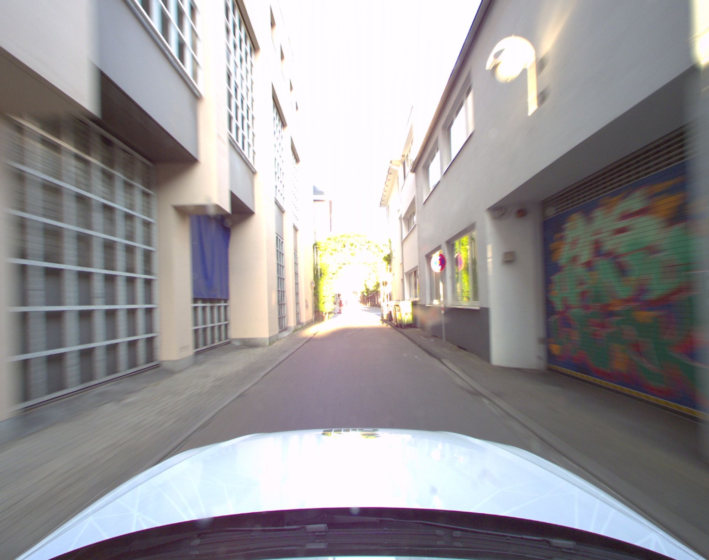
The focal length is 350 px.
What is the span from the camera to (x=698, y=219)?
10.1 feet

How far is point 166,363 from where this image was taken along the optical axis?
279 inches

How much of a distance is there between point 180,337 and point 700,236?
27.5 feet

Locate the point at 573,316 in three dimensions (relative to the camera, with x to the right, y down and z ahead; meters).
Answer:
(3.82, 0.64, 6.09)

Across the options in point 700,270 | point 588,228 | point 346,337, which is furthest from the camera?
point 346,337

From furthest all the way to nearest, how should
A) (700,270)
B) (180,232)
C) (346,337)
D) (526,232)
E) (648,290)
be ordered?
1. (346,337)
2. (180,232)
3. (526,232)
4. (648,290)
5. (700,270)

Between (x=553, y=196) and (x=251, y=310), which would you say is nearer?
(x=553, y=196)

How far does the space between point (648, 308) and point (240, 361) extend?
7916 millimetres

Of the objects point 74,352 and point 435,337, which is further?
point 435,337

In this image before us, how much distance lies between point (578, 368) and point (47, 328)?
8.33m

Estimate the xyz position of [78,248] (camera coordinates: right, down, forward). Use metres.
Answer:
(-4.41, -0.50, 5.44)

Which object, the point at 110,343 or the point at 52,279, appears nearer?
the point at 52,279

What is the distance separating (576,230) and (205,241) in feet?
29.5

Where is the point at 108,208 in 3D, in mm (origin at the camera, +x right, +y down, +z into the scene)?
(-4409, -1264, 6159)

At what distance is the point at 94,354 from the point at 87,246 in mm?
1763

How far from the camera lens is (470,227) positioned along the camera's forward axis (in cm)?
902

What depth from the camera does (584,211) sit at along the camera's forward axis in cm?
584

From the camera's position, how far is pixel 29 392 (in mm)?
4170

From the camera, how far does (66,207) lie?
517cm

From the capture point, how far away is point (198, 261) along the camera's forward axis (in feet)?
30.8

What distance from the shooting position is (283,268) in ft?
55.8

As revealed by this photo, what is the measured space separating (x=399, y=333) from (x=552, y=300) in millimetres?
9536

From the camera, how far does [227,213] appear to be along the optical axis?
8362mm
